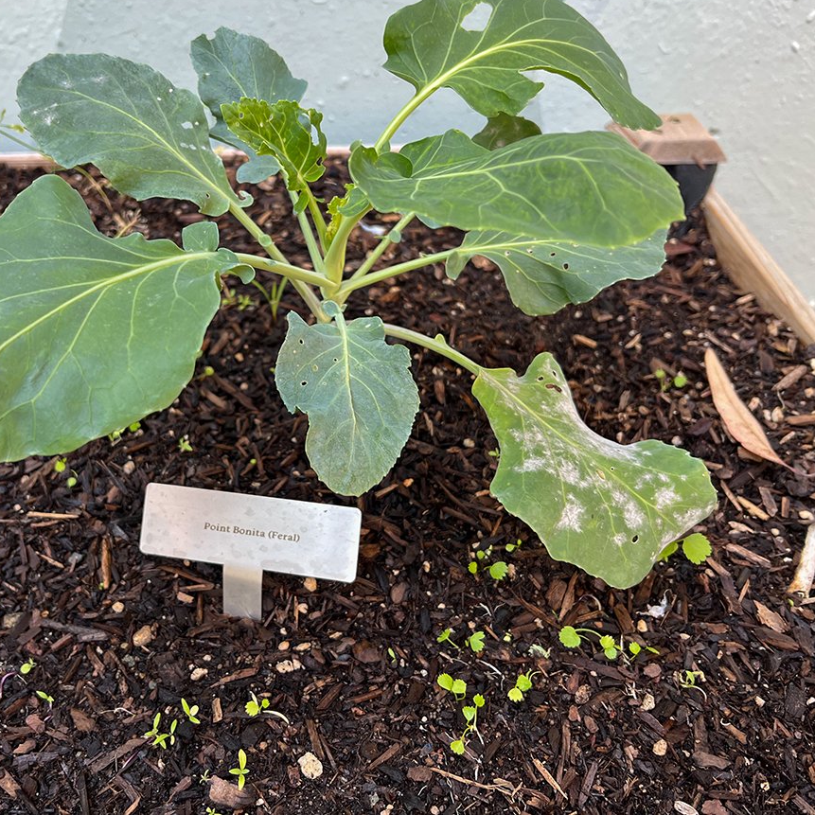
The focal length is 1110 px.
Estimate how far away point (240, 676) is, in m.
0.477
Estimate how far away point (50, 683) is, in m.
0.476
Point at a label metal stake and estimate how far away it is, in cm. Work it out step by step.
Pixel: (250, 538)
Edges: (144, 524), (357, 552)
Apparent span = √((357 − 144)² + (552 − 524)²) = 215 px
Real span ≈ 9.0 cm
Distance = focal length × real span ÷ apparent span = 1110 × 9.0 ÷ 215 = 46.5 cm
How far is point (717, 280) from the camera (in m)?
0.641
